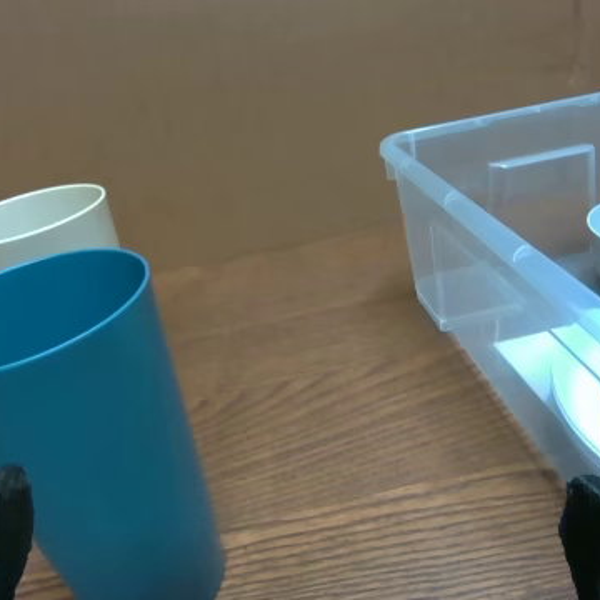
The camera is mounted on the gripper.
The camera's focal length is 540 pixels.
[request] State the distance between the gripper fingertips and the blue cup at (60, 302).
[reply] ~18.2 centimetres
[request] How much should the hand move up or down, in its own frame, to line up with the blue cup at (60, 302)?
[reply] down 3.3 centimetres
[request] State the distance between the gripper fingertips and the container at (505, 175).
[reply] ~41.9 centimetres
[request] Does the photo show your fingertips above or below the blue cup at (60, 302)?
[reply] below
